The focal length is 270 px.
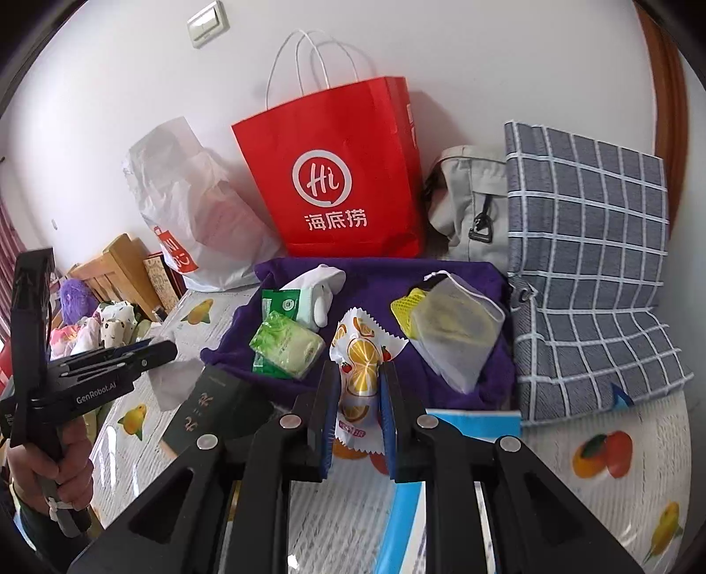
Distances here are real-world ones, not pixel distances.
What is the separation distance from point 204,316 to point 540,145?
56.7 centimetres

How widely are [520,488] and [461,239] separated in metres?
0.34

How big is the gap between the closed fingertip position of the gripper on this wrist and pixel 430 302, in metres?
0.12

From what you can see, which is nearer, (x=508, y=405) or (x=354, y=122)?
(x=508, y=405)

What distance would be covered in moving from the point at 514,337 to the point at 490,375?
2.19 inches

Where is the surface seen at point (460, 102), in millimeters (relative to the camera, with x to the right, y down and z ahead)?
(153, -299, 308)

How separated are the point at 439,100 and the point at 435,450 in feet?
1.43

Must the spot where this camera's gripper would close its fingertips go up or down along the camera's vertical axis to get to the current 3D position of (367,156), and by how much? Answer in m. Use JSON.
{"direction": "up", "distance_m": 0.212}

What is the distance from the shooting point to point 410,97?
12.73 inches

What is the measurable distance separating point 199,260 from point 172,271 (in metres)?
0.51

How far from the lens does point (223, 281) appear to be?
442mm

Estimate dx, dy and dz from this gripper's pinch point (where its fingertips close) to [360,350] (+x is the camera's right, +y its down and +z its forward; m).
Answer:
(0.000, -0.014, -0.007)

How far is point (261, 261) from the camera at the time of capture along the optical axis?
0.45 meters

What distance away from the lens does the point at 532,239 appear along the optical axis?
236 mm

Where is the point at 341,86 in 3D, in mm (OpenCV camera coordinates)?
(-20, -248, 243)

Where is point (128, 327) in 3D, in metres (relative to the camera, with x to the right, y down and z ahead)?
(-1.012, 0.118, 0.868)

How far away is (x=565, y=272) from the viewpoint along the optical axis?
0.24 meters

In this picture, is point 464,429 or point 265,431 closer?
point 265,431

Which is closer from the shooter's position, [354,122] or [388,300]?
[354,122]

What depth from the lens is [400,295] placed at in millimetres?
364

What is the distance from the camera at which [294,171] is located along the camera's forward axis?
33.6 centimetres

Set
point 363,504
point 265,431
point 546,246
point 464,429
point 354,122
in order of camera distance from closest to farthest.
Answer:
1. point 265,431
2. point 464,429
3. point 363,504
4. point 546,246
5. point 354,122

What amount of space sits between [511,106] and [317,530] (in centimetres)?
58.4

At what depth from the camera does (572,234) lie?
22.2cm

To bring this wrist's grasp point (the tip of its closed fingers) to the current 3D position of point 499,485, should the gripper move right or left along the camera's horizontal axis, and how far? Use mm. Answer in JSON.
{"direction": "right", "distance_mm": 37}

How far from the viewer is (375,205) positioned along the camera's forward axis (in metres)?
0.34

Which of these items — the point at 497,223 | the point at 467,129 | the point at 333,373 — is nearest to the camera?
the point at 333,373
